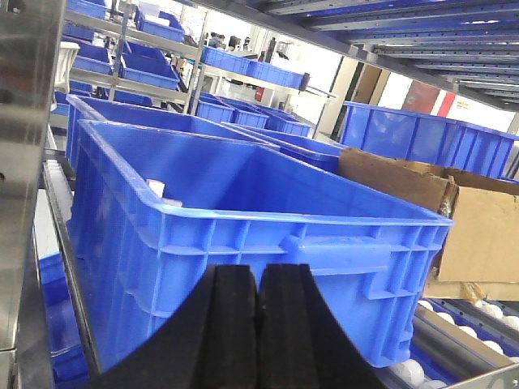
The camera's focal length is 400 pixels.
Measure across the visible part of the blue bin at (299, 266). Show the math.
Real size ~ 41.8 cm
Opposite edges: (72, 241), (424, 281)
Size in the image = sqrt((424 - 72)**2 + (281 - 241)**2) = 354 px
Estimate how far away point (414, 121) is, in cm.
111.4
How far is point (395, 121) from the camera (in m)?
1.107
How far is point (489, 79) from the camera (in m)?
1.178
